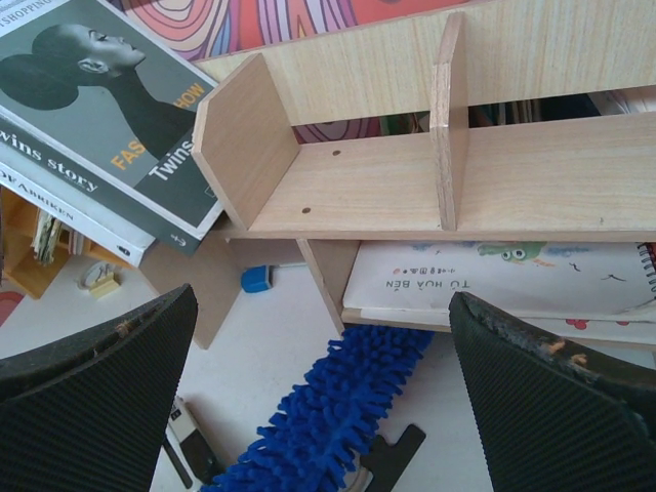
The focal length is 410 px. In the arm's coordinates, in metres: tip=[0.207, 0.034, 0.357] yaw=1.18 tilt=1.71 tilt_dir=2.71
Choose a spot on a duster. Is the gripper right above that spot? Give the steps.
Duster: pixel (328, 419)
Where the gripper would land: (378, 426)
Offset right in the image ≈ -0.060 m
Offset up in the image ≈ 0.062 m
Image right, in the arm's axes = (cos(yaw), sin(yaw)) = (cos(1.18), sin(1.18)) = (0.381, 0.925)
Image up, in the arm's axes = (-sin(yaw), cos(yaw)) = (-0.925, 0.381)
Move = offset right × image right + offset up × image up = -0.060 × (0.381, 0.925) + 0.062 × (-0.925, 0.381) = (-0.080, -0.032) m
Goal = tip + move = (0.207, 0.034) + (-0.080, -0.032) = (0.127, 0.002) m
Length of the move = √((-0.080)² + (-0.032)²) = 0.086 m
Lined up (within 0.02 m)? 0.086 ≥ 0.02, so no
